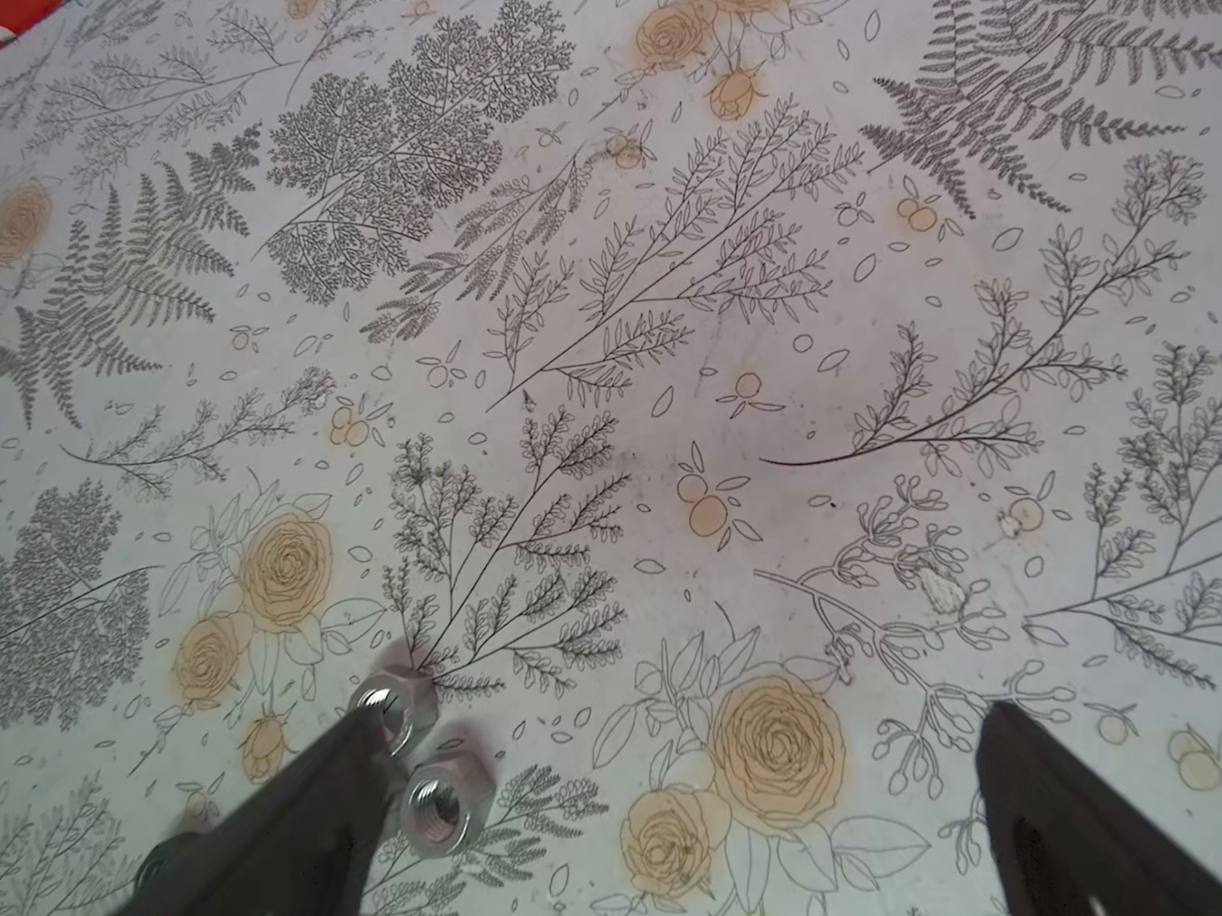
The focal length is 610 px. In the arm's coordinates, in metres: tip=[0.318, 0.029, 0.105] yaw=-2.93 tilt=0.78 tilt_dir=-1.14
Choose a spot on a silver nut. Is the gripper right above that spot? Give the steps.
Silver nut: at (450, 792)
Spot straight below the gripper: (751, 677)
Gap right in the picture ≈ -0.095 m
Gap up in the picture ≈ -0.034 m
Picture right, in the arm's axes = (cos(yaw), sin(yaw)) = (cos(-2.93), sin(-2.93)) = (-0.978, -0.210)
Picture up, in the arm's axes = (-sin(yaw), cos(yaw)) = (0.210, -0.978)
Move = gap right × picture right + gap up × picture up = -0.095 × (-0.978, -0.210) + (-0.034) × (0.210, -0.978) = (0.086, 0.053) m
Target = tip + move = (0.318, 0.029) + (0.086, 0.053) = (0.404, 0.082) m
Length of the move = √(0.086² + 0.053²) = 0.101 m
Lined up (within 0.02 m)? 0.101 ≥ 0.02, so no
